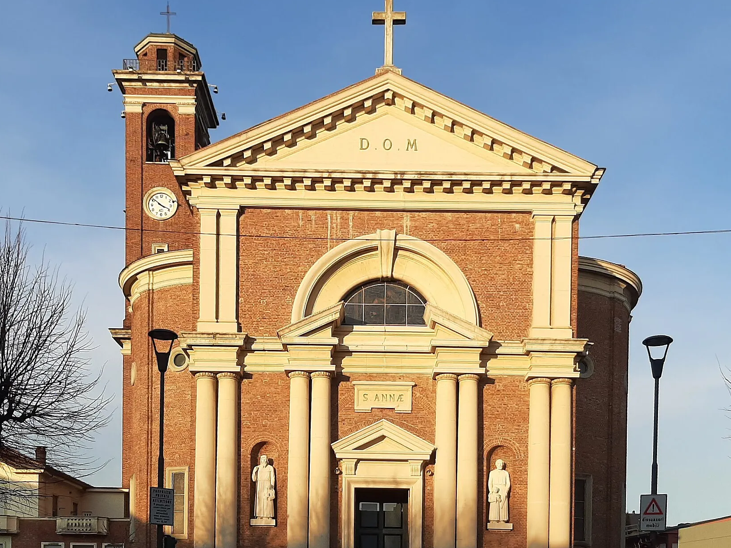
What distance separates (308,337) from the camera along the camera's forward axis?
109ft

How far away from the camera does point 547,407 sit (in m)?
33.6

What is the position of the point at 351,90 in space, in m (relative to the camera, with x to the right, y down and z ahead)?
(-0.38, -5.21, 34.11)

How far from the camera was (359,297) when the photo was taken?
34.9 meters

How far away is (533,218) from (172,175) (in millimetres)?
25363

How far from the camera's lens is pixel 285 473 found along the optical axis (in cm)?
3357

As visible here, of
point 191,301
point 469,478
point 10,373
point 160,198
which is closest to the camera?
point 10,373

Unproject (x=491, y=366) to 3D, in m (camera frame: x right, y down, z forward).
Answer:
(3.56, 2.62, 34.01)

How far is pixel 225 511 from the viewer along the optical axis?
32.9m

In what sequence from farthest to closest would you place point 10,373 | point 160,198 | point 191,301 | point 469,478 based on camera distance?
point 160,198, point 191,301, point 469,478, point 10,373

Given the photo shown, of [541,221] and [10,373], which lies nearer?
[10,373]

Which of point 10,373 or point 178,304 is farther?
point 178,304

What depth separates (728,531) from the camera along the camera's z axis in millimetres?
76790

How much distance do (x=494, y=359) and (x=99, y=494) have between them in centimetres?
3093

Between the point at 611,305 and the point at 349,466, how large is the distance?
12.0 metres

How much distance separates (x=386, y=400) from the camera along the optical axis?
34.0 meters

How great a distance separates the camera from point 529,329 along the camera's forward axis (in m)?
34.1

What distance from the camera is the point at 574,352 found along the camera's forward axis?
110ft

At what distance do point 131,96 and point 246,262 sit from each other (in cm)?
2461

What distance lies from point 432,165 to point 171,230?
23.4 m

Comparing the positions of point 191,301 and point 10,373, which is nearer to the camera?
point 10,373

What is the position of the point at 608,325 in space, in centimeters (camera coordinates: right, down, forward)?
(812, 173, 4010)

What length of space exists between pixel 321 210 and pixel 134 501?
12.8 meters
